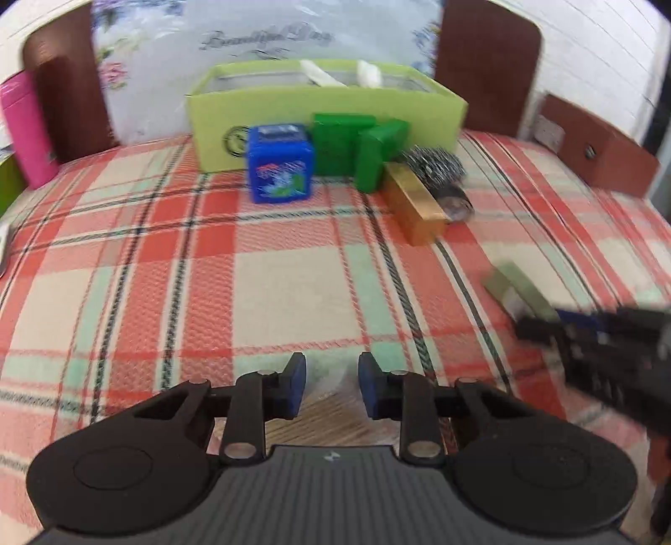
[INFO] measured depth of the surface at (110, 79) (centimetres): 28
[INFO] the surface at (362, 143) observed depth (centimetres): 25
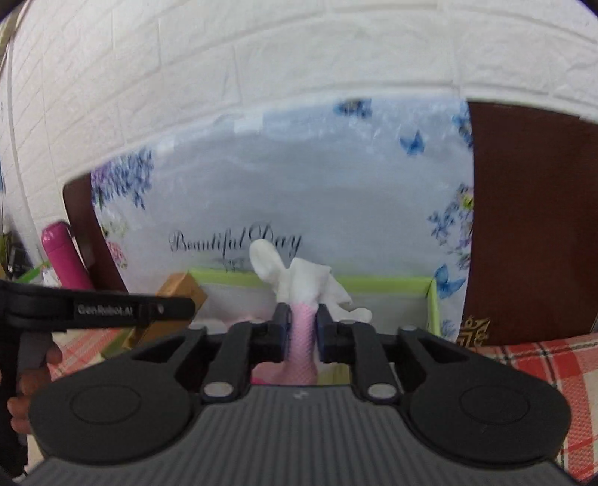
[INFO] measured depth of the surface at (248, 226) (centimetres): 27
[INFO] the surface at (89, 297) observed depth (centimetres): 10
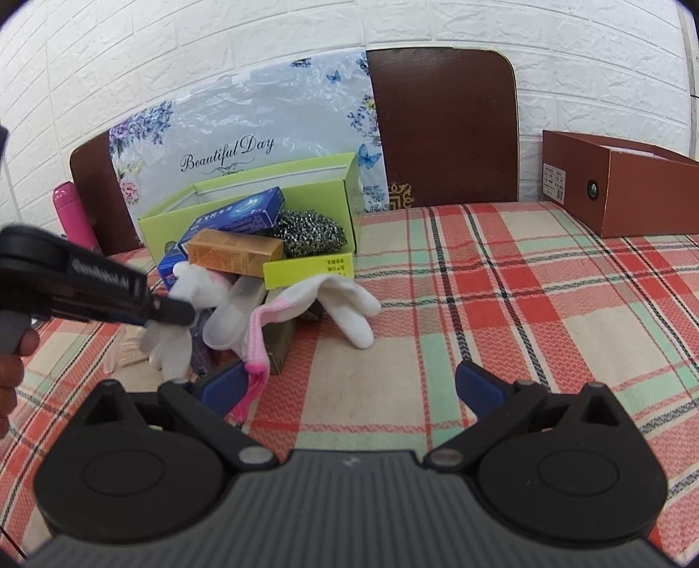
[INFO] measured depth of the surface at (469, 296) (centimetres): 28
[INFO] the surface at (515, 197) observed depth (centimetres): 45
